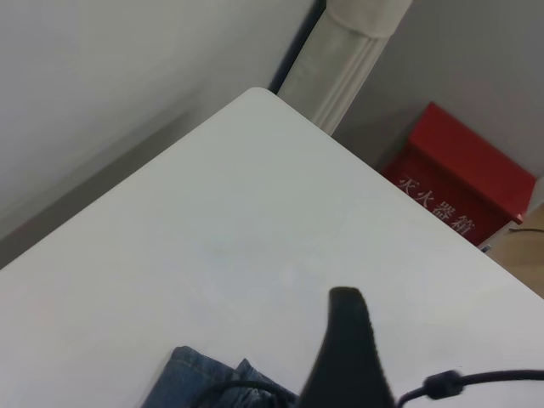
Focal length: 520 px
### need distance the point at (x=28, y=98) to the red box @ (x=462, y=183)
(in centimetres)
Somewhere around 119 centimetres.

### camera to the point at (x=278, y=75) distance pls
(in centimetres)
I'd say 119 centimetres.

